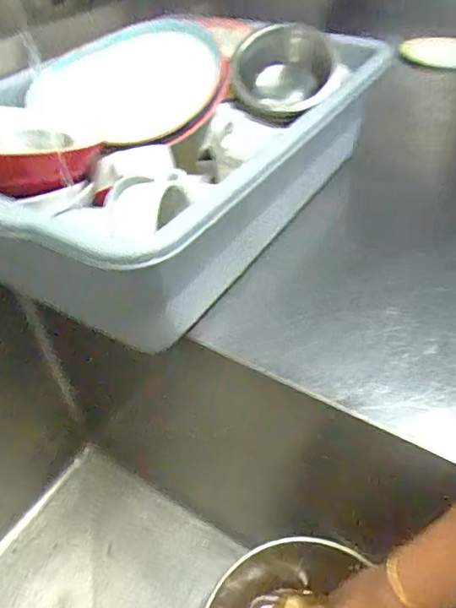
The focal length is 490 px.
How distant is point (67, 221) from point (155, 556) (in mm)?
639

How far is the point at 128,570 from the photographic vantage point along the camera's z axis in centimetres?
86.2

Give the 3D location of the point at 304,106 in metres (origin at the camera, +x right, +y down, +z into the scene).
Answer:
(0.092, -0.238, 0.588)

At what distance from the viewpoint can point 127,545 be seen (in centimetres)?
89.0

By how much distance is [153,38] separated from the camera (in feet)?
2.105

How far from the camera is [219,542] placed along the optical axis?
33.77 inches

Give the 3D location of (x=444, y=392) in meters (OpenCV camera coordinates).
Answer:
(0.214, 0.087, 0.481)

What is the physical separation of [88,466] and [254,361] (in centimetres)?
60.1

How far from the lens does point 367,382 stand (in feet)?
1.609

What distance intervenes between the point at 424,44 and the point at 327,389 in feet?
3.522

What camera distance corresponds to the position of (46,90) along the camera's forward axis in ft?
2.337

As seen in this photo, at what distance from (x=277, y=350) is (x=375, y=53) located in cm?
54.2

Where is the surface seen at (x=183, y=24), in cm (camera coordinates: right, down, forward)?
(-5.7, -35.8, 62.4)

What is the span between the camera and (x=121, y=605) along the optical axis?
824 millimetres

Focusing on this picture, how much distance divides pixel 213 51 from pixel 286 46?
9.6cm

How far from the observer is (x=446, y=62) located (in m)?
1.211

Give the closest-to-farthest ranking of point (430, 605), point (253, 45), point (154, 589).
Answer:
1. point (430, 605)
2. point (253, 45)
3. point (154, 589)

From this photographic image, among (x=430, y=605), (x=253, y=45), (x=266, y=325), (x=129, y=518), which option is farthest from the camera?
(x=129, y=518)

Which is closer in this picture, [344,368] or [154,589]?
[344,368]

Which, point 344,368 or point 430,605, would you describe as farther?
point 344,368

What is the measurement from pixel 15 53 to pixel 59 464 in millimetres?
729

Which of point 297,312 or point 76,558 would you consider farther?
point 76,558

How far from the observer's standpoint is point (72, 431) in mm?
969
